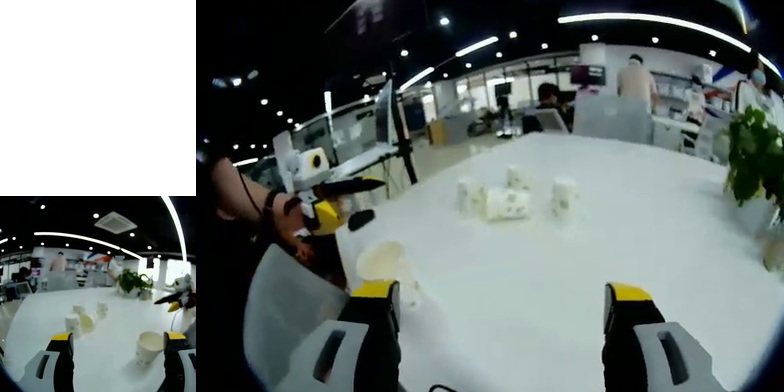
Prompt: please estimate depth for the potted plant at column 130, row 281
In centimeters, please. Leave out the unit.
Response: 79.4

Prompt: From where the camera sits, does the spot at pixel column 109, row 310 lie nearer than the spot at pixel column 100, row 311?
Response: no

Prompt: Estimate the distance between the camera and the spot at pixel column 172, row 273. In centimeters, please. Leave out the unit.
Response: 363.7

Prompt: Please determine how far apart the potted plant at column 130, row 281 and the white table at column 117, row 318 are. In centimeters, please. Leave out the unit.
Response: 48.9

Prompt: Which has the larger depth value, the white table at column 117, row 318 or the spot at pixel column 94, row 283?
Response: spot at pixel column 94, row 283

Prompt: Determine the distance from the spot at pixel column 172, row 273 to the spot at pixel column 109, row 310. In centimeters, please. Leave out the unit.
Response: 540.1

